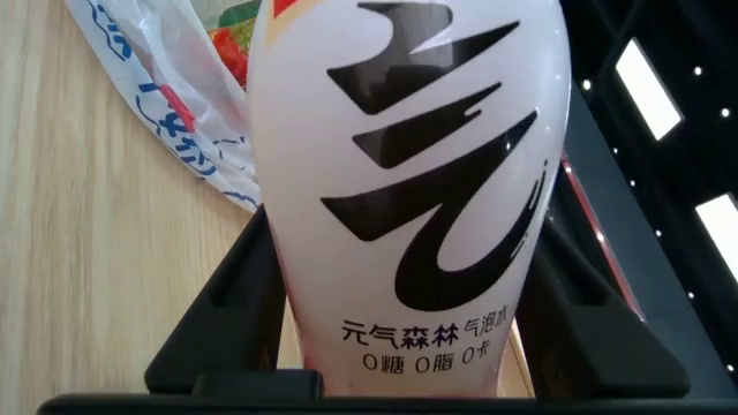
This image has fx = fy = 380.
Please verify whether the lens is less than 0.05 m from point (443, 375).

No.

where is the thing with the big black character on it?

it's between the two black gripper fingers, next to a plastic bag.

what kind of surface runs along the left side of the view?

a light wood-grain surface

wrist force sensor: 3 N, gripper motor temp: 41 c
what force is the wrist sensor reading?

the wrist force sensor reads 3 N.

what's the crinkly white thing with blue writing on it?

a plastic bag

